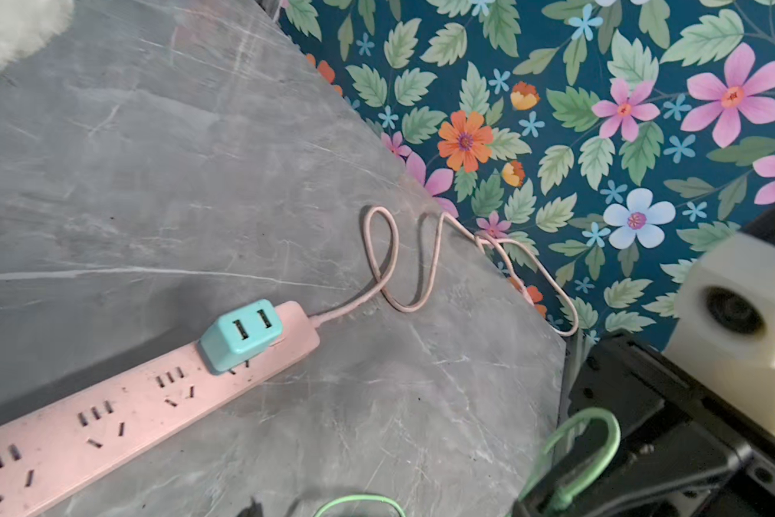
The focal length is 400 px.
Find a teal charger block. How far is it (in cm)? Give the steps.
Location: (243, 333)
Edges: (228, 313), (251, 357)
Size in the image = sqrt((251 - 228)**2 + (357 - 313)**2) = 50 px
True size ~ 2.9 cm
Depth = focal length * true size / size in the image = 400 * 2.9 / 50 = 23.2 cm
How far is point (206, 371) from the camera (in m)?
0.269
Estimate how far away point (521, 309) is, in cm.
62.5
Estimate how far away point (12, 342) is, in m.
0.238
